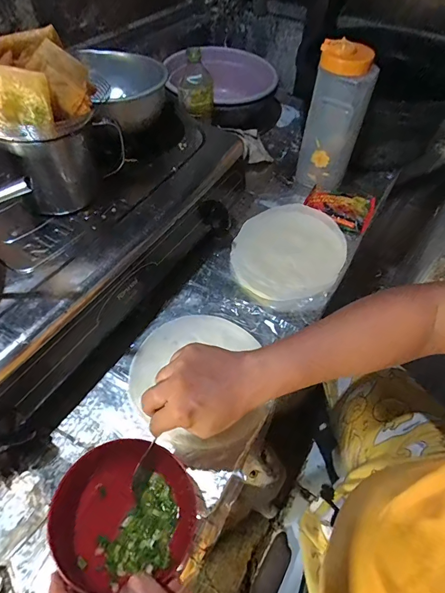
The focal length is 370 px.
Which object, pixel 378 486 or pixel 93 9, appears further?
pixel 93 9

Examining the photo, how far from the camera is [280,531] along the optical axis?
0.976 meters

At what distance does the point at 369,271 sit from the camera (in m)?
1.585

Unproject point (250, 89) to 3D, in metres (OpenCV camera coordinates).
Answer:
(0.087, -0.645, 1.117)

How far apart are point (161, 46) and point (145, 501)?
119.1cm

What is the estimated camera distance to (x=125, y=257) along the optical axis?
50.1 cm

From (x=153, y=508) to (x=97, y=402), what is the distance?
17.3 cm

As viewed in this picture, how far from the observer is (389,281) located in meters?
1.510

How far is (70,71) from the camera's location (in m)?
0.416

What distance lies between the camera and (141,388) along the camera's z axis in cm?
54.7

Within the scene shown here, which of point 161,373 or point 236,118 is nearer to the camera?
point 161,373

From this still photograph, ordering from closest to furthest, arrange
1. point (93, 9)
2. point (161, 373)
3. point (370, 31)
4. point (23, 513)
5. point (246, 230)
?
point (161, 373) → point (23, 513) → point (246, 230) → point (93, 9) → point (370, 31)

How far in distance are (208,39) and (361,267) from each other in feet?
3.485

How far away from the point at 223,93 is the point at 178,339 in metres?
0.834

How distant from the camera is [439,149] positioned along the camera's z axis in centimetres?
109.6

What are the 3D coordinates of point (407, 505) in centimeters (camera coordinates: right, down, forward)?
(16.8, 19.0, 33.6)

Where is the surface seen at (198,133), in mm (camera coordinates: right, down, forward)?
(-48, -325, 720)

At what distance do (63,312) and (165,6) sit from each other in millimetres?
1104

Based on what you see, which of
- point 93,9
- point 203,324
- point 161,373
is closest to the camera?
point 161,373

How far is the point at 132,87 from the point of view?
2.194 feet

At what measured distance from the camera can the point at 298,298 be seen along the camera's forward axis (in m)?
0.645

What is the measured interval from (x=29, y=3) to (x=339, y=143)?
28.69 inches

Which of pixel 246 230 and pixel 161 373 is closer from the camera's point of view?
pixel 161 373
